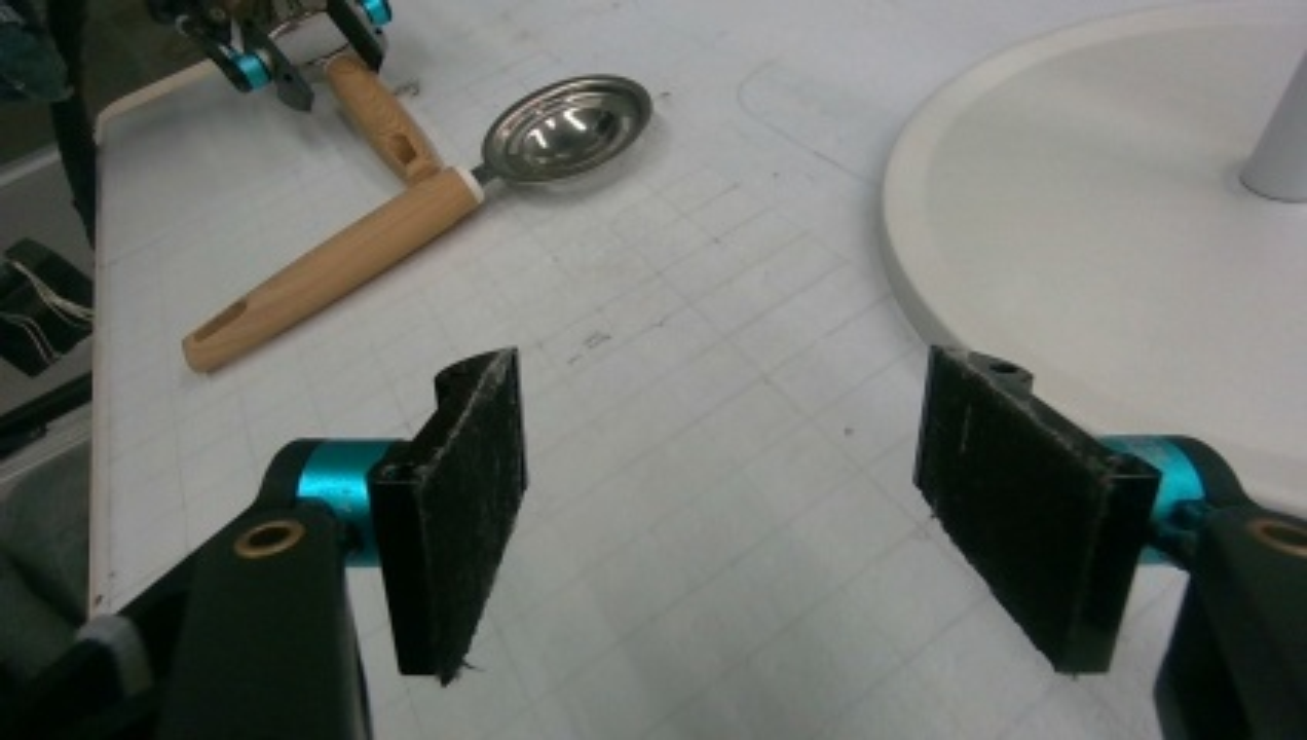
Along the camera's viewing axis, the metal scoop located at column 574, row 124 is 28.4 cm out.
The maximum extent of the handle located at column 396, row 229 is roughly 12.0 cm.
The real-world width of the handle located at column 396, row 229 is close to 1.9 cm.
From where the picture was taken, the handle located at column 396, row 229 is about 25.0 cm away.
